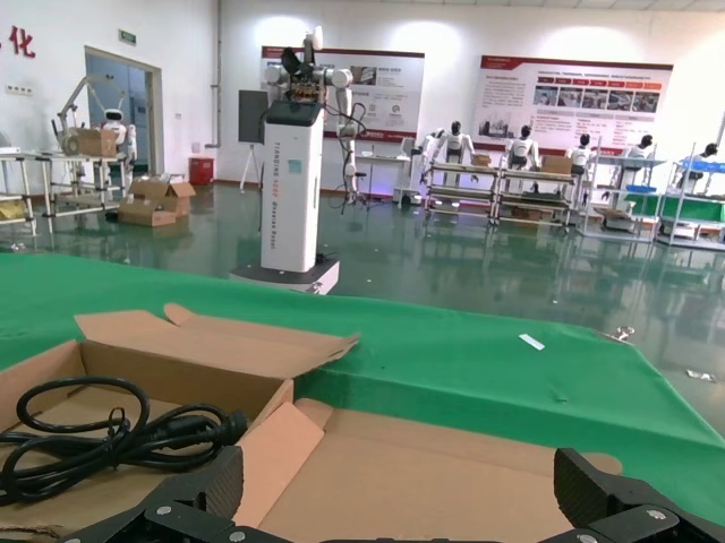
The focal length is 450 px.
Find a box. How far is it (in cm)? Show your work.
Position in the image: (552, 164)
Endpoints: (543, 163), (571, 166)
Size in the image = sqrt((571 - 543)**2 + (166 - 163)**2) = 28 px
Physical size ~ 35.4 cm
Distance = focal length * physical size / size in the image = 450 * 35.4 / 28 = 568.9 cm
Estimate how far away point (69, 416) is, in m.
0.422
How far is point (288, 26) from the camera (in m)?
6.368
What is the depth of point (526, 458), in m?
0.412
